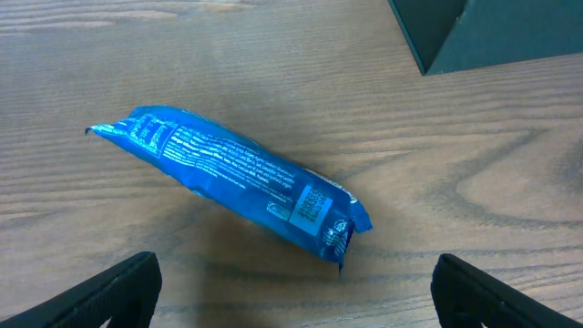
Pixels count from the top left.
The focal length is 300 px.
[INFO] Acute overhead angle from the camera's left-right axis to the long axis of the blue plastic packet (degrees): 27
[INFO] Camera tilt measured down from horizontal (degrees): 66
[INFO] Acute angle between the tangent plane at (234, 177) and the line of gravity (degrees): 58
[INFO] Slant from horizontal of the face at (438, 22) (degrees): 84
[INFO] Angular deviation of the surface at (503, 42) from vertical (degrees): 6
